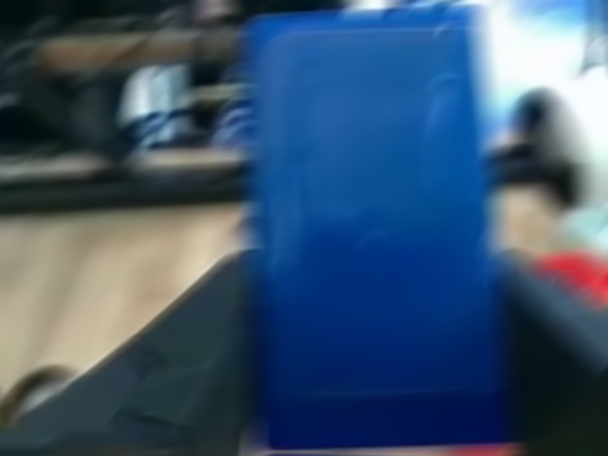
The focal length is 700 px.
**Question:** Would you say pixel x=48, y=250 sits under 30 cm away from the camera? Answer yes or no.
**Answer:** No.

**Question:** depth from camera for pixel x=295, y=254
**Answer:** 9.3 cm.

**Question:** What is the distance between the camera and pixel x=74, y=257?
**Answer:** 63.7 cm.

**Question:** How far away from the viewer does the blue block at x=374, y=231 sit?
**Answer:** 9.3 cm.

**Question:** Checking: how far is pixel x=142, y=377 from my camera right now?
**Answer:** 6.9 cm.

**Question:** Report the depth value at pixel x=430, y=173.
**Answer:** 9.5 cm.

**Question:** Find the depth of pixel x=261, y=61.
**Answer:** 9.5 cm.

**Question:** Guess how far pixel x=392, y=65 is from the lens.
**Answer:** 9.6 cm.

